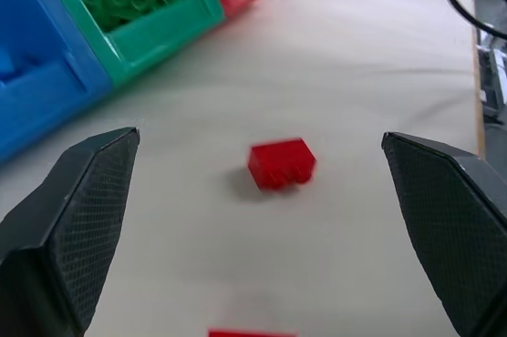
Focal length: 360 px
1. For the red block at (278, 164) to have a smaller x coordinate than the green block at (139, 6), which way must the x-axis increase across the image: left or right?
left
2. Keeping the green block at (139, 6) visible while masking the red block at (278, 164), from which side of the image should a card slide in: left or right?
right
